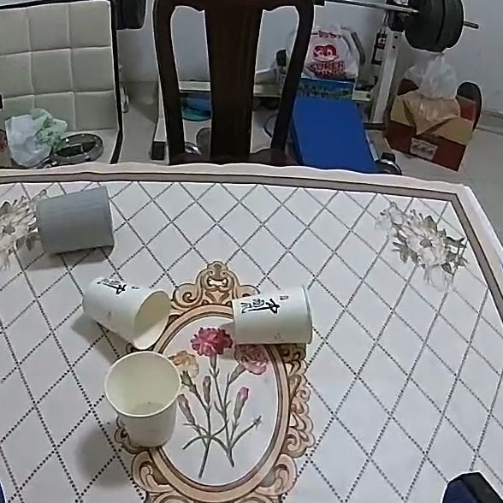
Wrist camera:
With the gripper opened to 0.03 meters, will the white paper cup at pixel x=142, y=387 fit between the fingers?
no
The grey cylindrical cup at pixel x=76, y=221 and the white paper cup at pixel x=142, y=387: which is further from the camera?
grey cylindrical cup
